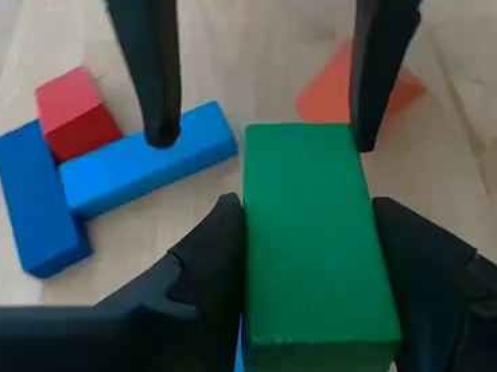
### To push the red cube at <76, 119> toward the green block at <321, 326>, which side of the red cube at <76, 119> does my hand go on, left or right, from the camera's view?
Left.

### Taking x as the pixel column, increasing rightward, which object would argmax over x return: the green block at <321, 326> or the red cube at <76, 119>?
The green block.

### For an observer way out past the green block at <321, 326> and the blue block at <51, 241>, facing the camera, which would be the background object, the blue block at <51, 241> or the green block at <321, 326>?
The green block.

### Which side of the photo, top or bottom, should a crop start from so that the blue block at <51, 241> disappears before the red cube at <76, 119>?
Bottom.

